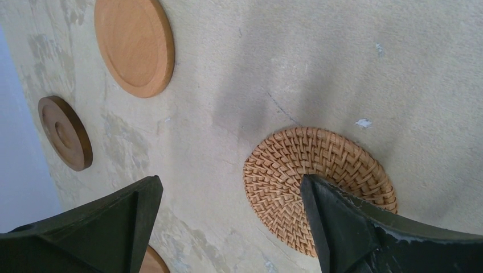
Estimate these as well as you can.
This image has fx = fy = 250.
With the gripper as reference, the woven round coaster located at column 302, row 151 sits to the right.
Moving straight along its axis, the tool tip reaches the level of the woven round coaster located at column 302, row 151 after 0.013 metres.
